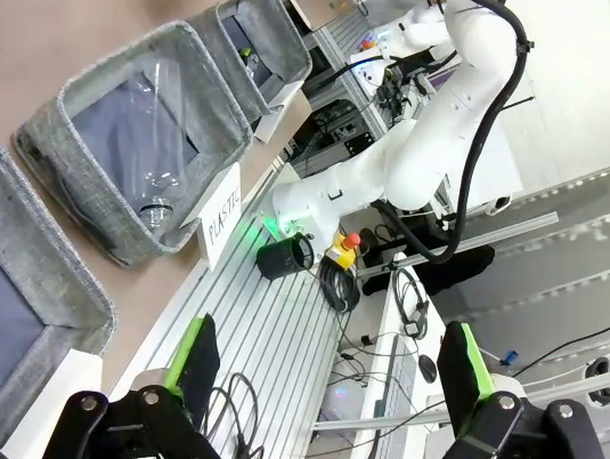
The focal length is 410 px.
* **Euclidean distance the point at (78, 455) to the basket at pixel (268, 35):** 37 inches
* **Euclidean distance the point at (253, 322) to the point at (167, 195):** 15 inches
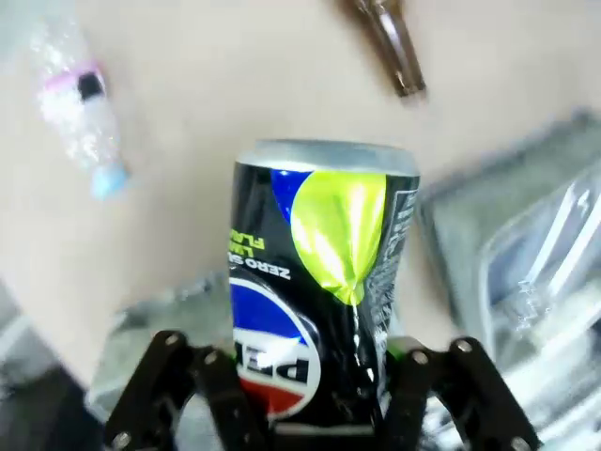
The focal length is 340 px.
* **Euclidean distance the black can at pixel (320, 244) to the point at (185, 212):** 10 inches
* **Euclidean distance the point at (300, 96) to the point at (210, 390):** 10 inches
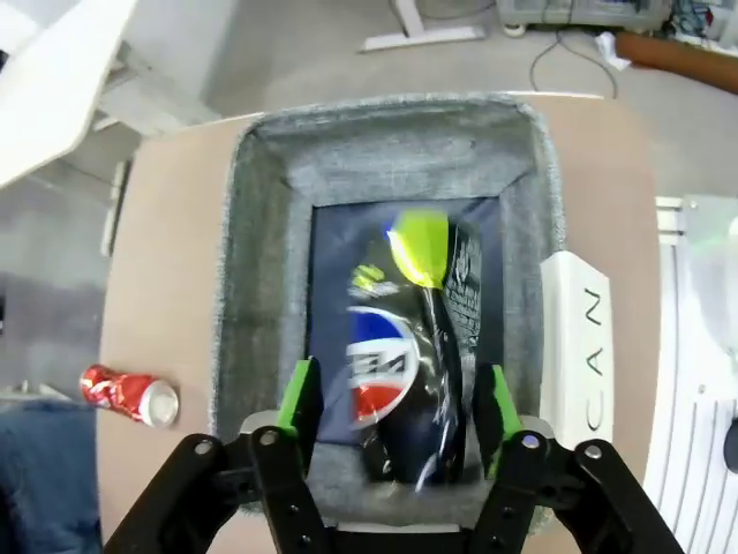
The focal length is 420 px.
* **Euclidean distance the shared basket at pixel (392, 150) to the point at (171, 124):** 66 inches
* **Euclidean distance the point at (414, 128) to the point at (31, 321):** 102 inches
